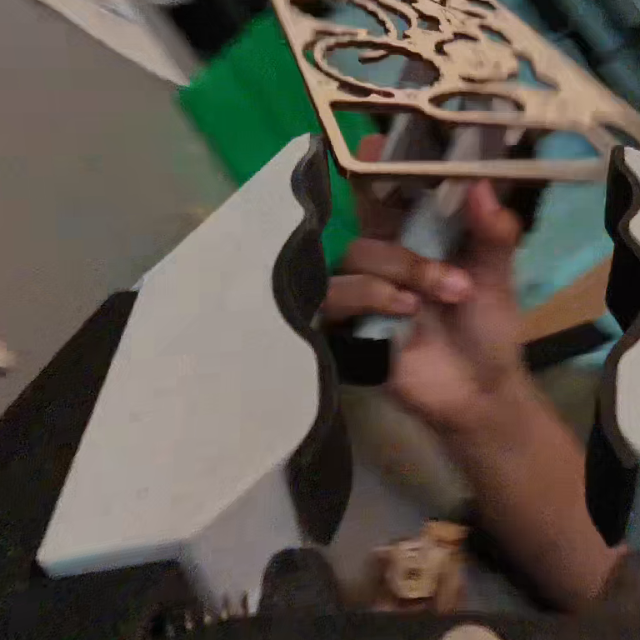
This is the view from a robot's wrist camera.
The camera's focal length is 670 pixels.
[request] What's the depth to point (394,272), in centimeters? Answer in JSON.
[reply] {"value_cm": 29.4}
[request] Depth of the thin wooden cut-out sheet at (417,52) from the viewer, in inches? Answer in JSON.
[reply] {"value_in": 7.8}
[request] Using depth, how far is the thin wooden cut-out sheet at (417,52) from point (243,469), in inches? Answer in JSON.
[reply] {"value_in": 6.4}
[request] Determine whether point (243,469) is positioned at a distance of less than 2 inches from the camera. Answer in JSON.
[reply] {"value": false}
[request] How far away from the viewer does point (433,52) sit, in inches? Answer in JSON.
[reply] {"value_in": 7.8}
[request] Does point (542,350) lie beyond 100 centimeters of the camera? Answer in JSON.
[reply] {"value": true}
